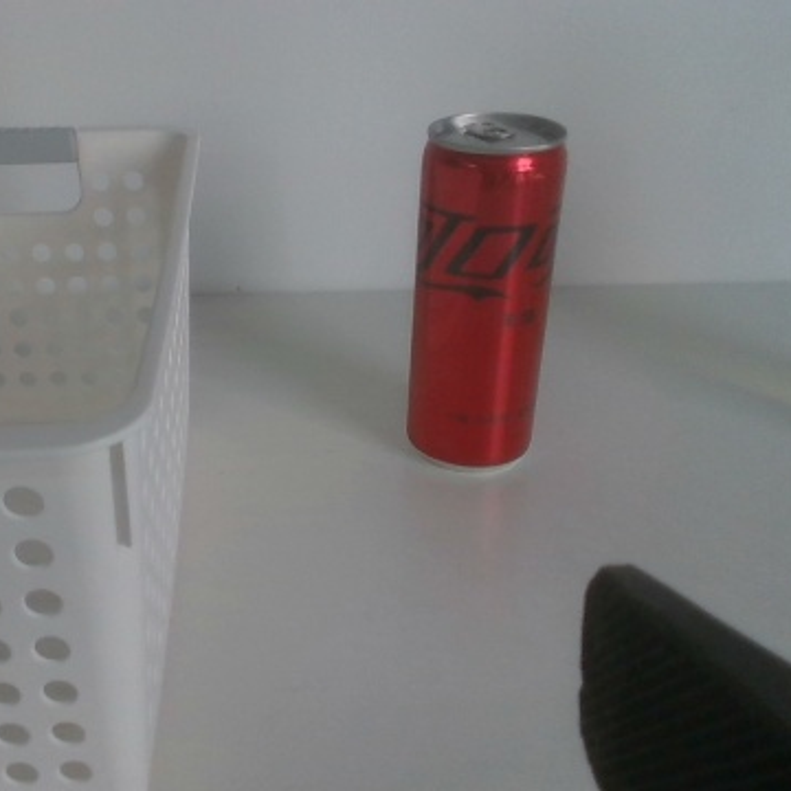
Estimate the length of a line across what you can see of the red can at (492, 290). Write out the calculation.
True size ~ 5.3 cm
Endpoints: (417, 283), (548, 296)
Apparent size = sqrt((548 - 417)**2 + (296 - 283)**2) = 132 px
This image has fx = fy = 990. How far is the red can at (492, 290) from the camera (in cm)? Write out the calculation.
Distance = focal length * true size / apparent size = 990 * 5.3 / 132 = 39.8 cm
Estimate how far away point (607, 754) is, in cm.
11.2
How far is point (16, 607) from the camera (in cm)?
24.2
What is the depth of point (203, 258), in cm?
64.2
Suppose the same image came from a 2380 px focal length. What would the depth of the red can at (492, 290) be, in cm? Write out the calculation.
Distance = focal length * true size / apparent size = 2380 * 5.3 / 132 = 95.6 cm
